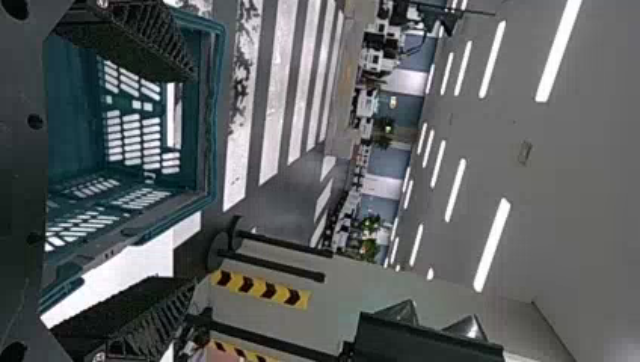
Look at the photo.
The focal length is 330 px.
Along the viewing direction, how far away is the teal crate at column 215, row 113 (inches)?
15 in
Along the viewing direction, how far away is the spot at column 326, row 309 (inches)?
96 in
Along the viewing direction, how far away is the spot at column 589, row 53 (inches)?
112 in
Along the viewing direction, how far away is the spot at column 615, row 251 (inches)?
83 in
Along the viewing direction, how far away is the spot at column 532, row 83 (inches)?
154 in
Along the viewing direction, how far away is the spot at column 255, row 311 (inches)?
101 in
